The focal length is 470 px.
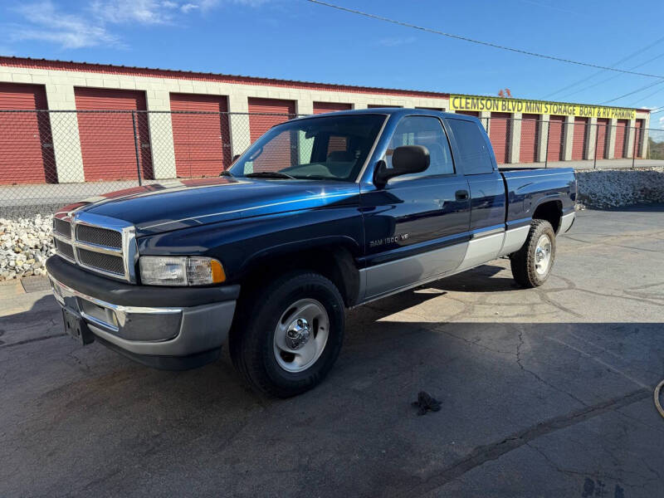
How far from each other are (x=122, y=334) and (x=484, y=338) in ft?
9.69

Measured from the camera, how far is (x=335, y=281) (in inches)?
137

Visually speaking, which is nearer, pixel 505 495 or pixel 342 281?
pixel 505 495

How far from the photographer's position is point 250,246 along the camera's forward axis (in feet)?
8.98

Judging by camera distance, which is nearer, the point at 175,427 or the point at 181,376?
the point at 175,427

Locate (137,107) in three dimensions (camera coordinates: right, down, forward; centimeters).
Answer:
(-742, -540, 1784)

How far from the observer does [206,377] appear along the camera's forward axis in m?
3.52

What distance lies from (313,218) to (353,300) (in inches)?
31.4

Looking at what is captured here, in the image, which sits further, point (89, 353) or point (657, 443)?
point (89, 353)

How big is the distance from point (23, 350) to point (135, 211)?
2247 mm

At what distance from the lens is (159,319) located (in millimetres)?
2539

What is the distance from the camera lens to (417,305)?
510 centimetres

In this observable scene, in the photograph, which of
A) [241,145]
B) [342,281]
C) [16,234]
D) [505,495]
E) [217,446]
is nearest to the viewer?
[505,495]

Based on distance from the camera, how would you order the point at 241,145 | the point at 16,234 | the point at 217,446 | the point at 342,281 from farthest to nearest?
1. the point at 241,145
2. the point at 16,234
3. the point at 342,281
4. the point at 217,446

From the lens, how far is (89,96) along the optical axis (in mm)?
16688

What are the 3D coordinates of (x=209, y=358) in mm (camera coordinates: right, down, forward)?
(-717, 639, 2740)

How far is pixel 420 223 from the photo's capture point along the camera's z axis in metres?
3.83

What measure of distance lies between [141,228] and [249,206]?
634mm

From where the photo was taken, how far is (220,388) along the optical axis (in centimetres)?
334

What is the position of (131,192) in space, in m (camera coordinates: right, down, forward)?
(-1.44, -0.40, 3.37)

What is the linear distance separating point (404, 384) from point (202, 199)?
188 centimetres

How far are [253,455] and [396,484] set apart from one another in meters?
0.80

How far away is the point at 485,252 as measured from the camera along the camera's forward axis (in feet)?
15.5
